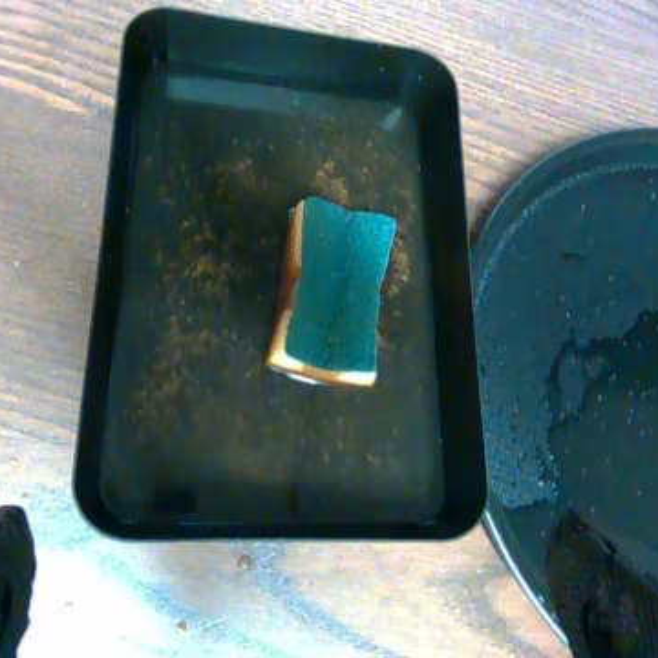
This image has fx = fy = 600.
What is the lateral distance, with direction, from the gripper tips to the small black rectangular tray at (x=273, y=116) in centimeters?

1 centimetre left.

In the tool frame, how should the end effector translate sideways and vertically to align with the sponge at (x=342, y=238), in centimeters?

It's 3 centimetres right and 2 centimetres down.

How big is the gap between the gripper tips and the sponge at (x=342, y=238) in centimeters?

23 centimetres.

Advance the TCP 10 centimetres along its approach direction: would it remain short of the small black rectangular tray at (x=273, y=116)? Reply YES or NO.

YES.

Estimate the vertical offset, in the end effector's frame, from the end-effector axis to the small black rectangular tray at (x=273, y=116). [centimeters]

3 centimetres up.

